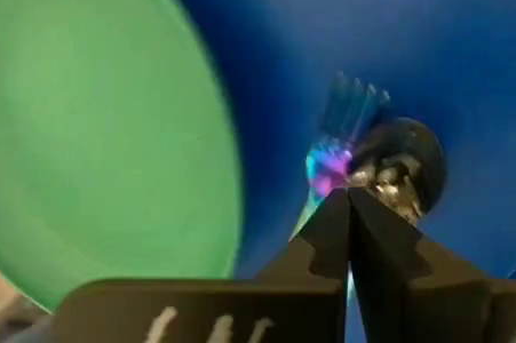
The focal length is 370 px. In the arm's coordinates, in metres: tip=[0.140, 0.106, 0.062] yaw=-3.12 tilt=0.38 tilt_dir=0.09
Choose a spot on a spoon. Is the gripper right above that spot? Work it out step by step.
Spoon: pixel (407, 160)
Going straight down, the gripper lands at: (385, 131)
Offset right in the image ≈ 0.011 m
Offset up in the image ≈ -0.009 m
Image right, in the arm's axes = (cos(yaw), sin(yaw)) = (cos(-3.12), sin(-3.12)) = (-1.000, -0.022)
Image up, in the arm's axes = (-sin(yaw), cos(yaw)) = (0.022, -1.000)
Move = offset right · image right + offset up · image up = 0.011 · (-1.000, -0.022) + (-0.009) · (0.022, -1.000) = (-0.011, 0.009) m
Target = tip + move = (0.140, 0.106) + (-0.011, 0.009) = (0.129, 0.115) m
Distance to move = √((-0.011)² + 0.009²) = 0.014 m
Lined up (within 0.02 m)? 0.014 < 0.02, so yes
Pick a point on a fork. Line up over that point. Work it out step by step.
Fork: pixel (350, 109)
Going straight down, the gripper lands at: (385, 131)
Offset right in the image ≈ -0.018 m
Offset up in the image ≈ 0.006 m
Image right, in the arm's axes = (cos(yaw), sin(yaw)) = (cos(-3.12), sin(-3.12)) = (-1.000, -0.022)
Image up, in the arm's axes = (-sin(yaw), cos(yaw)) = (0.022, -1.000)
Move = offset right · image right + offset up · image up = -0.018 · (-1.000, -0.022) + 0.006 · (0.022, -1.000) = (0.018, -0.006) m
Target = tip + move = (0.140, 0.106) + (0.018, -0.006) = (0.158, 0.100) m
Distance to move = √(0.018² + (-0.006)²) = 0.019 m
Lined up already (within 0.02 m)? 0.019 < 0.02, so yes
